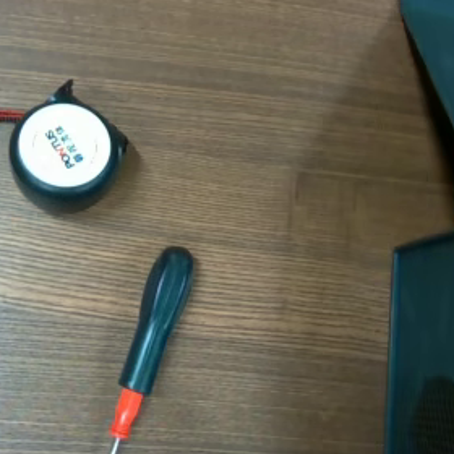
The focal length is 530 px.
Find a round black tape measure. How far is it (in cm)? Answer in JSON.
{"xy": [67, 146], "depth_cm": 25.6}
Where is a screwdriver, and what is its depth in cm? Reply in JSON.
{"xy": [169, 284], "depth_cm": 26.8}
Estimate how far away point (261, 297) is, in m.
0.29
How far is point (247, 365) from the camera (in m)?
0.28
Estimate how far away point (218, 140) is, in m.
0.31
